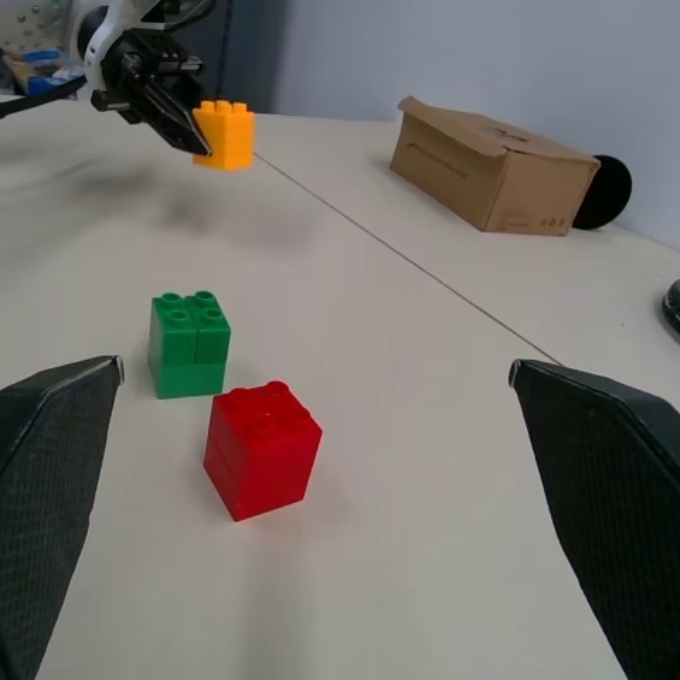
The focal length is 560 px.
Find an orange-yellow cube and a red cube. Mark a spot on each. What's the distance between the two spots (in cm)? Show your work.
Orange-yellow cube: pixel (228, 126), depth ~ 37.9 cm
Red cube: pixel (264, 435), depth ~ 19.2 cm
Gap across the image ~ 17.9 cm
Depth gap = 37.9 - 19.2 = 18.7 cm
Total distance = sqrt(gap across the image**2 + depth gap**2) = sqrt(17.9**2 + 18.7**2) = 25.9 cm
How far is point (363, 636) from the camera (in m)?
0.171
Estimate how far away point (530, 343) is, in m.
0.366
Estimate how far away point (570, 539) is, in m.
0.080
